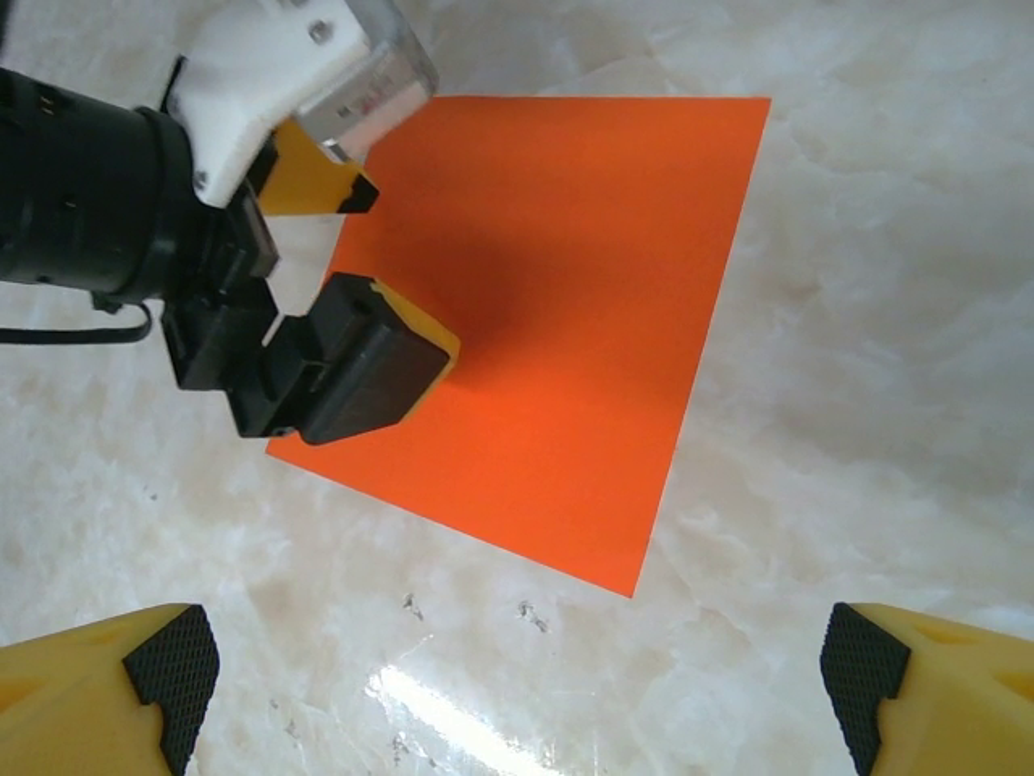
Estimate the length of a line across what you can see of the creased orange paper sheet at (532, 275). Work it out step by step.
Actual span ≈ 19.5 cm
Edge pixels: (449, 525), (591, 99)
Apparent span = √((591 - 449)² + (525 - 99)²) = 449 px
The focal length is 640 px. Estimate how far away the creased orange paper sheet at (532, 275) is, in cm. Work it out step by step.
Depth = focal length × actual span / apparent span = 640 × 19.5 / 449 = 27.8 cm
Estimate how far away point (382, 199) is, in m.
0.321
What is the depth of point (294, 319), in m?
0.204
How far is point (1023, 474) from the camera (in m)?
0.186
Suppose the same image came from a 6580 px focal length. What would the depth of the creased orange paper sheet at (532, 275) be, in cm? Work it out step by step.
Depth = focal length × actual span / apparent span = 6580 × 19.5 / 449 = 285.8 cm
